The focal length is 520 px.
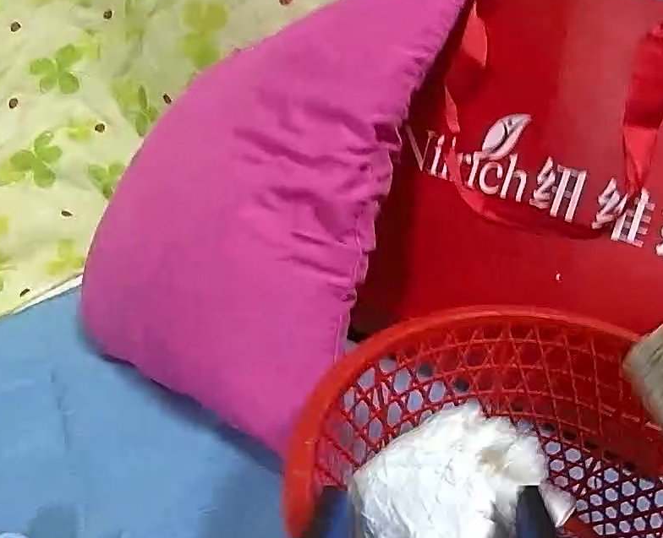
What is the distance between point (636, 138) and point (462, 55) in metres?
0.13

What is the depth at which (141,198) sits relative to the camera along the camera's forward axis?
1.415 feet

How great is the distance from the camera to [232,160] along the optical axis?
36.5 centimetres

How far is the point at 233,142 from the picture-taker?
0.37m

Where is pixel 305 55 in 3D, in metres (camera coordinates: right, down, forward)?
(-0.024, -0.161, 0.366)

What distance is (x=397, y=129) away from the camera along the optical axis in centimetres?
34.7

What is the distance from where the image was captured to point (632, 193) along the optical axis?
0.29 m

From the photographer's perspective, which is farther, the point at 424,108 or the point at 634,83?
the point at 424,108

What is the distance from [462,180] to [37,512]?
16.17 inches

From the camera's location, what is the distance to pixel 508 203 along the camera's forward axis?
0.35m

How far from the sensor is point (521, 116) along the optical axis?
1.101ft

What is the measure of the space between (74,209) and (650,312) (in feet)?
2.63

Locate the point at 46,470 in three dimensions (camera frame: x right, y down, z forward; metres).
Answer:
(-0.242, 0.148, 0.357)

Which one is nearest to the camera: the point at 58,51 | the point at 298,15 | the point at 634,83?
the point at 634,83

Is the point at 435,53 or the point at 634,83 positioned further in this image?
the point at 435,53

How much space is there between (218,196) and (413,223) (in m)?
0.15

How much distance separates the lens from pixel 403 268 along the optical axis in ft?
1.40

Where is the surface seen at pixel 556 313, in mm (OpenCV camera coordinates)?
(130, 24, 281)

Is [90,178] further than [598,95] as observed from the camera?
Yes

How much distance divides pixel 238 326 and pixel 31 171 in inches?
25.86

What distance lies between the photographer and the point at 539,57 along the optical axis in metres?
0.32

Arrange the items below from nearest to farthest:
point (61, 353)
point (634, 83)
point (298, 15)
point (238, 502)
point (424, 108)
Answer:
point (634, 83) < point (238, 502) < point (424, 108) < point (61, 353) < point (298, 15)

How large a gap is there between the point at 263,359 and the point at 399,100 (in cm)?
19.4
